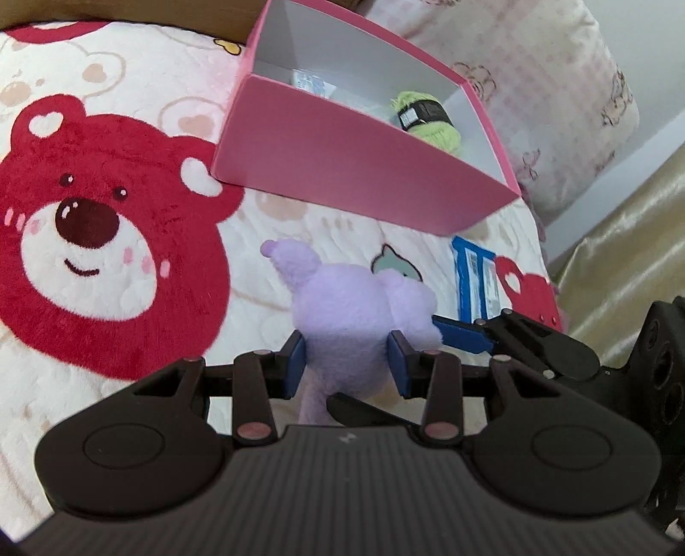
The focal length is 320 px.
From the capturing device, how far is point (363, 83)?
1.253 feet

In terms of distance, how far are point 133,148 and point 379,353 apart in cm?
24.7

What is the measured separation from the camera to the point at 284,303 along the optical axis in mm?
238

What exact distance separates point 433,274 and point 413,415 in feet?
0.506

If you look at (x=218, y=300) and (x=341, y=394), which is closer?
(x=341, y=394)

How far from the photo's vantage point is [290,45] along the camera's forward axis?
1.037 feet

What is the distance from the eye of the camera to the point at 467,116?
14.75 inches

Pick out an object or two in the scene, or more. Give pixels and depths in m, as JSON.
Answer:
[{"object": "purple plush toy", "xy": [343, 308], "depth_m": 0.142}, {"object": "blue-and-white packet", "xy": [475, 278], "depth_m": 0.349}, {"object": "green yarn ball", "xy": [428, 118], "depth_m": 0.346}, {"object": "pink box", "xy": [343, 171], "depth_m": 0.251}, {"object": "floral pillow", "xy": [535, 86], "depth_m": 0.406}]

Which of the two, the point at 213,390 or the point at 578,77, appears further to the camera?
the point at 578,77

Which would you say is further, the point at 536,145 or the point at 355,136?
the point at 536,145

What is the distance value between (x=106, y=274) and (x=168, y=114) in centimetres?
16.2

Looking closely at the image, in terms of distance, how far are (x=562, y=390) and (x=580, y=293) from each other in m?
0.842

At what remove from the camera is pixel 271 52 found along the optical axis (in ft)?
1.057

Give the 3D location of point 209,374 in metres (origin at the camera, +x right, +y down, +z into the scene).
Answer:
(-0.042, 0.034, 0.087)

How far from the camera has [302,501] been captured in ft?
0.137

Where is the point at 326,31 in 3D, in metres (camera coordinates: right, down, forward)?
(-0.023, -0.272, 0.302)

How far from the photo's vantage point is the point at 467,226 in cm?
35.2

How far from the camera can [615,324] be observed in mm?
607
